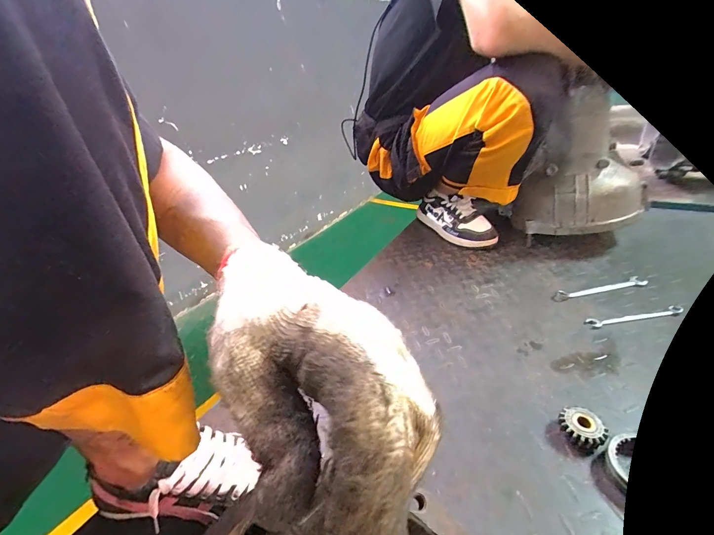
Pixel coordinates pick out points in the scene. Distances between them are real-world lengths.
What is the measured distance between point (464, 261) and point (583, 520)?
1.661ft

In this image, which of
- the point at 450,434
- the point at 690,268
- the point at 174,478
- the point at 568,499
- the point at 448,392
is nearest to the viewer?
the point at 174,478

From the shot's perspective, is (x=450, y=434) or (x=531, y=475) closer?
(x=531, y=475)

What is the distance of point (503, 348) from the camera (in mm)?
528

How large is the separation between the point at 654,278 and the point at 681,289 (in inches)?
1.89

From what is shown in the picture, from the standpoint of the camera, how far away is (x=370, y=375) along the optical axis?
11.2cm

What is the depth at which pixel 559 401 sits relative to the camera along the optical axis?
45.0cm

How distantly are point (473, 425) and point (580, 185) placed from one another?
1.747 feet

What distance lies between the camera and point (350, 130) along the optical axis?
3.349ft

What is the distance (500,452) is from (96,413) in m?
0.41

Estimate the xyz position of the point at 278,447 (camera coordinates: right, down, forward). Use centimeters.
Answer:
(-3.0, 6.8, 12.6)

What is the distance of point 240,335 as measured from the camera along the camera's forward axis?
5.98 inches

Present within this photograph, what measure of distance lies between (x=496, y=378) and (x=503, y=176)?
361mm

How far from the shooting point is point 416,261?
30.80 inches

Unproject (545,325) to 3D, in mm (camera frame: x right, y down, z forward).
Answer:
(318, 99, 564)

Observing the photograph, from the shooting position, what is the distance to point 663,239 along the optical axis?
0.73 meters

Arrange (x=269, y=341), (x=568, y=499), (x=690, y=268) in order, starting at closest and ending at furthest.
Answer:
(x=269, y=341), (x=568, y=499), (x=690, y=268)

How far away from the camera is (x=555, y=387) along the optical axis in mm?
468

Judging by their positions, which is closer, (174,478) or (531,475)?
(174,478)

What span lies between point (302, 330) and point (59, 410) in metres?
0.18

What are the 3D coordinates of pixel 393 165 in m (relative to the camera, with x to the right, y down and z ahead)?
(0.093, -0.257, 0.842)

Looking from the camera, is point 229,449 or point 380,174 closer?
point 229,449

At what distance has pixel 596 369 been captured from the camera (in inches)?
18.94
